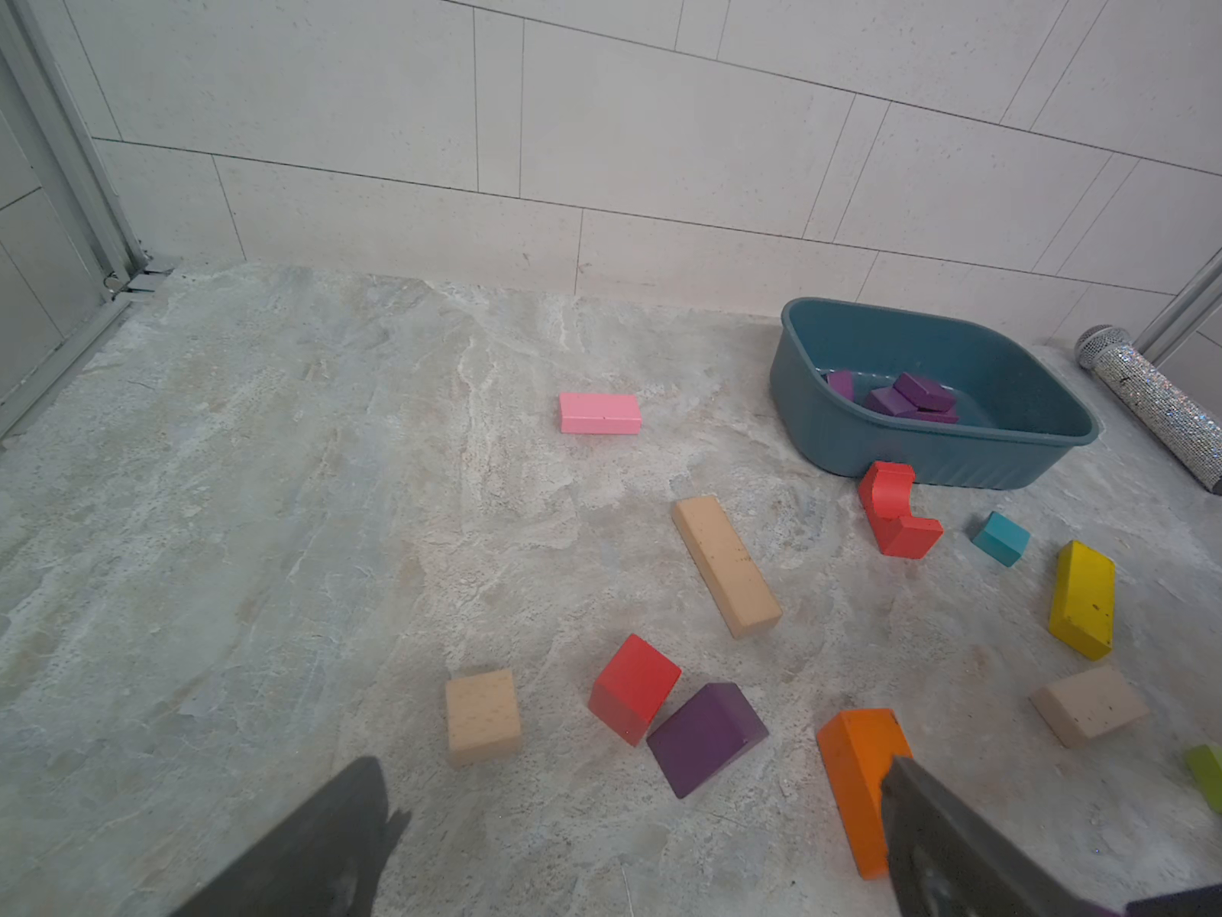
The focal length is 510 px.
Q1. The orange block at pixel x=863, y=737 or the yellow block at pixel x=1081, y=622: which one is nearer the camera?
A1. the orange block

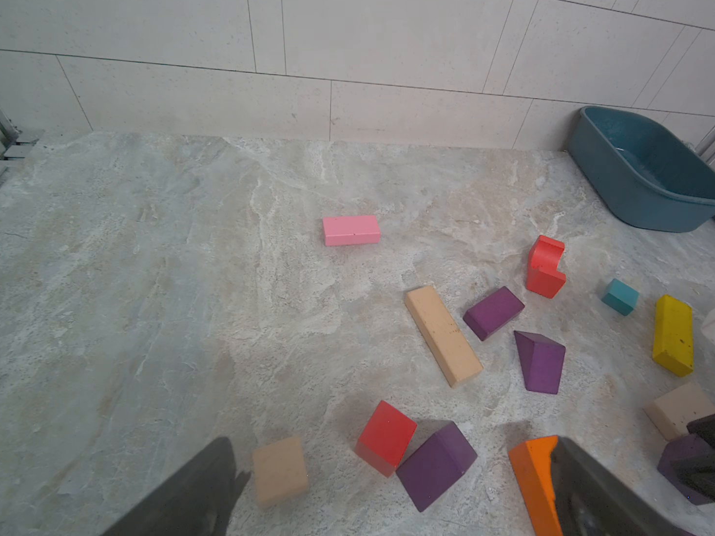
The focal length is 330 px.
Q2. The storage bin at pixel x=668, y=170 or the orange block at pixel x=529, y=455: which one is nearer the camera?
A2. the orange block

